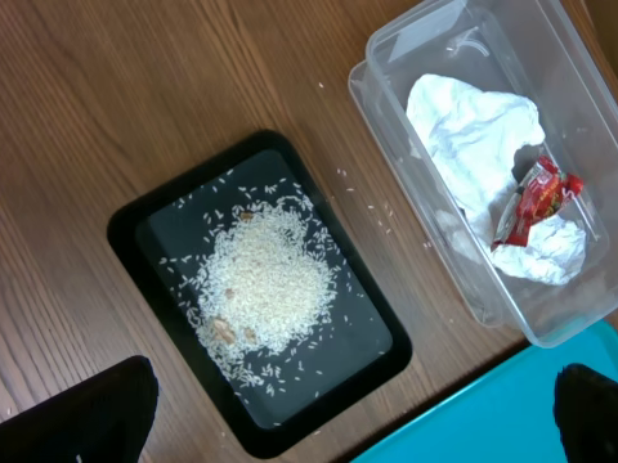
In this picture, how far from the camera is the black tray @ x=157, y=229?
Answer:
~40.8 cm
the black tray @ x=157, y=229 broader than 10 cm
Answer yes or no.
Answer:
yes
How much does the black tray @ x=157, y=229 measure along its longest side?
Answer:
~28.9 cm
